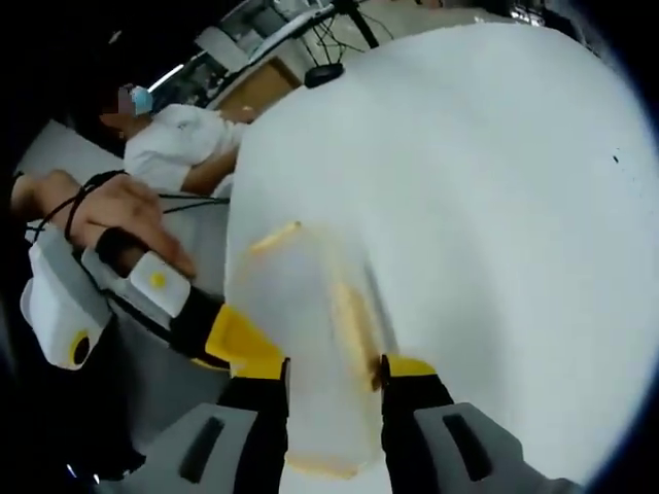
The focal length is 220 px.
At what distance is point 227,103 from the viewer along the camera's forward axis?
4.276 feet

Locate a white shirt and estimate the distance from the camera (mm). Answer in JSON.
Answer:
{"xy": [180, 154], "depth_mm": 570}

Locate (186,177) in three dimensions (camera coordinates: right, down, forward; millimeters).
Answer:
(-494, -260, 584)

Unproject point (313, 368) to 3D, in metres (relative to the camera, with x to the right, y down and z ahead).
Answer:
(-0.019, 0.113, 0.194)

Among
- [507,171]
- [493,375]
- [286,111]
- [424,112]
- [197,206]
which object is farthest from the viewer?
[286,111]

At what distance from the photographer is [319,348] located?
19.7 centimetres

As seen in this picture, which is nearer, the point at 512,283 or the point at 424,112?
the point at 512,283

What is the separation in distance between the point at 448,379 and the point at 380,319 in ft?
0.258

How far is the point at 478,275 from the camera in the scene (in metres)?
0.145

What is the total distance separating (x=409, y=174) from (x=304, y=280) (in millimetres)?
156

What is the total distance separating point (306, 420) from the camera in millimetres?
178

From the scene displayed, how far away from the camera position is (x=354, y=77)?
31.7cm

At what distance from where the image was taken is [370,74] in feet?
0.978

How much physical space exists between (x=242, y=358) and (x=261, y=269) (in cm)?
17.6

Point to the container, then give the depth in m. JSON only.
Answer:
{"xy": [300, 309], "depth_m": 0.222}

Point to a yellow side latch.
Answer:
[352,323]

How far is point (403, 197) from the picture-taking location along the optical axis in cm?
19.9

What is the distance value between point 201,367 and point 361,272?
0.268m

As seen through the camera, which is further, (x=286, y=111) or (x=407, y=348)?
(x=286, y=111)

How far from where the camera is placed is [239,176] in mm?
393
